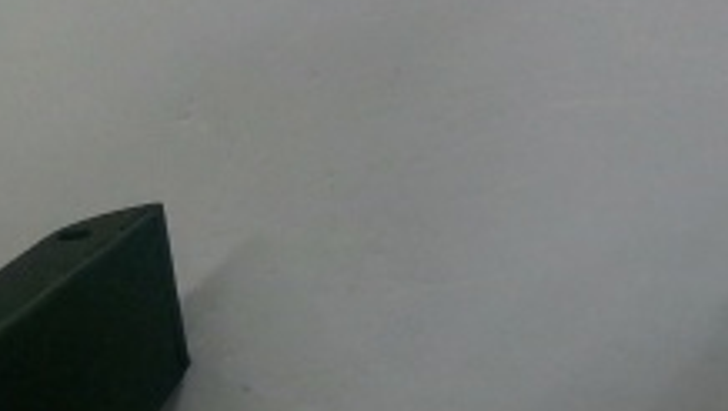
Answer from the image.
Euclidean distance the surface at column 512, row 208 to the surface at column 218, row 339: 45 millimetres
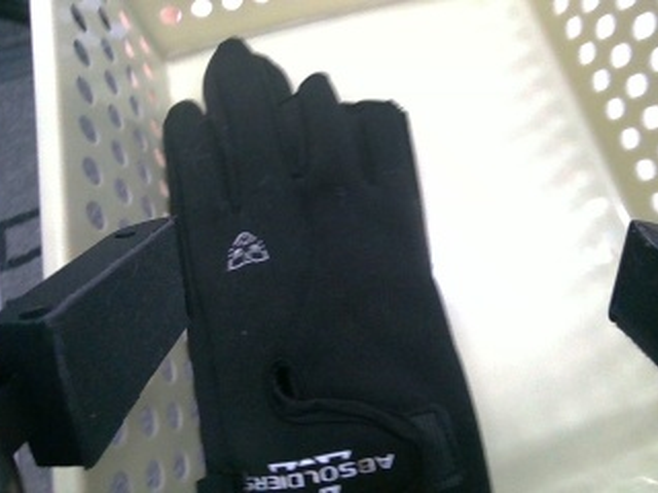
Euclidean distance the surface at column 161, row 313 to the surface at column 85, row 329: 18 millimetres
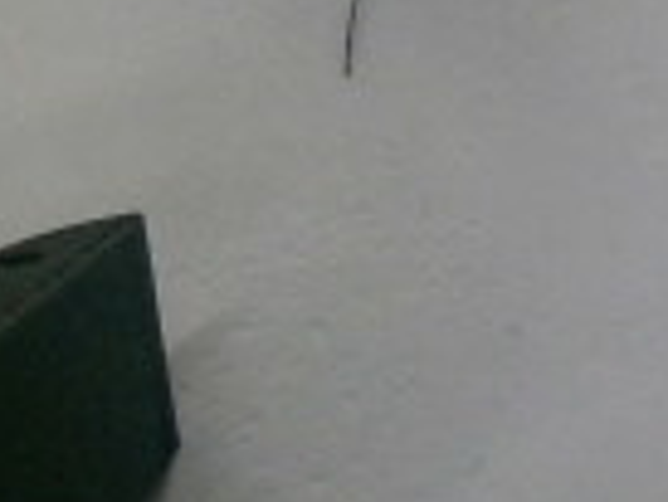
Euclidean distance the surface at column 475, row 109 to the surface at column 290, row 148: 20 millimetres
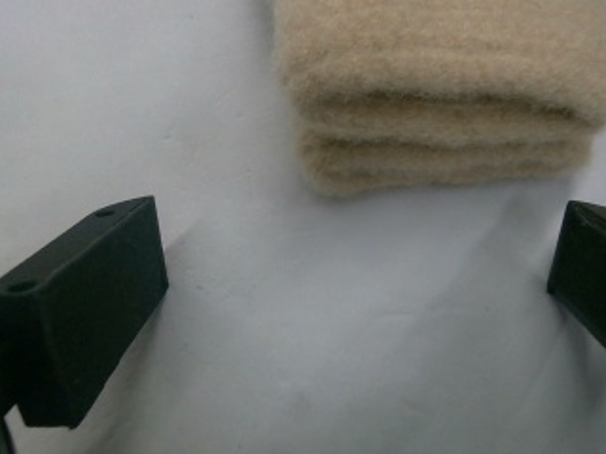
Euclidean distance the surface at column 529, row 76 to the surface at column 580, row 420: 71 millimetres
